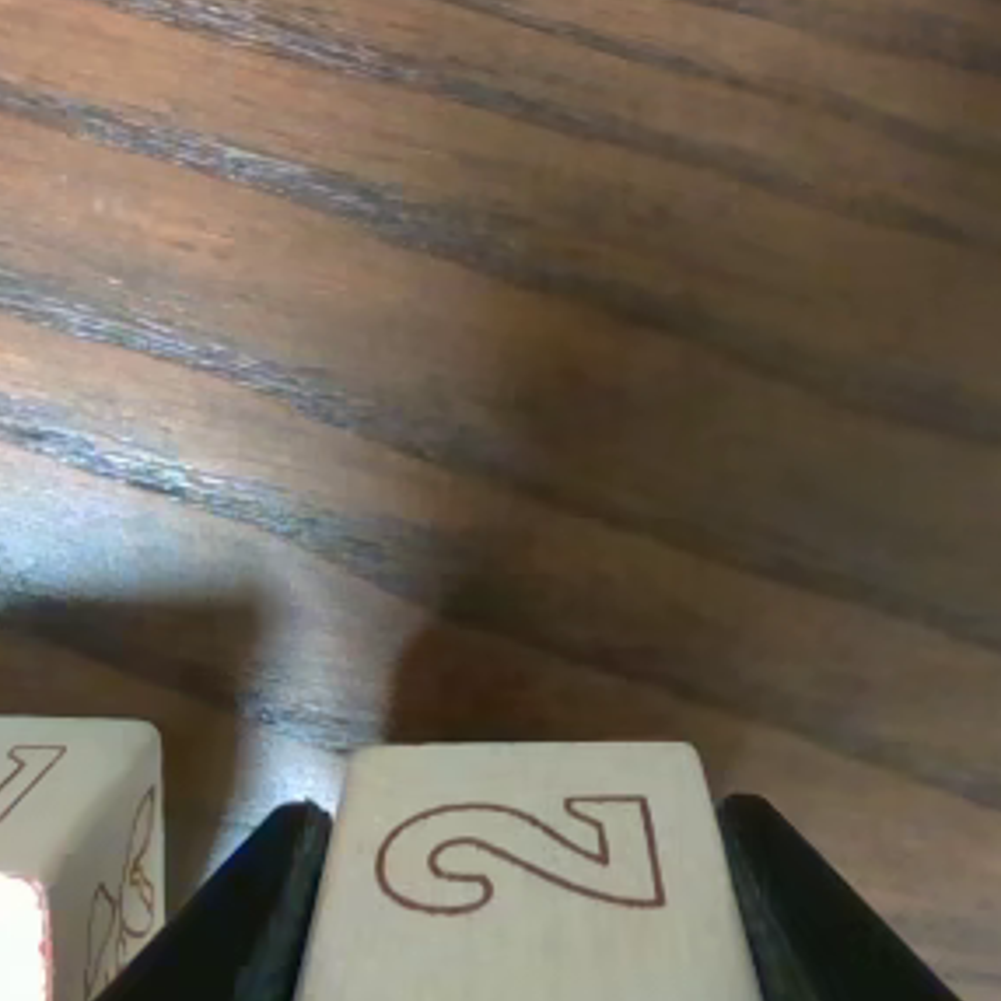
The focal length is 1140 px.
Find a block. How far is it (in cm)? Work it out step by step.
Position in the image: (526, 953)
Edges: (313, 924), (740, 924)
Apparent size = 740 - 313 = 427 px
Real size ≈ 2.9 cm
Distance = focal length * real size / apparent size = 1140 * 2.9 / 427 = 7.7 cm
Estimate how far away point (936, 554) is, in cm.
10.9
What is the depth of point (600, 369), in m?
0.106
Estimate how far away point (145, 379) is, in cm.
10.4
